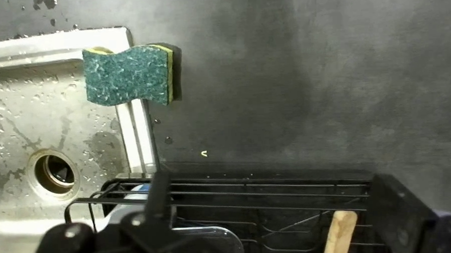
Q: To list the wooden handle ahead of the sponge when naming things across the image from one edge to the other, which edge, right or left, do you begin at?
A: Right
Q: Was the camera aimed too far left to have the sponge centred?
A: No
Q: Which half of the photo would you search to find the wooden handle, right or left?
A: Right
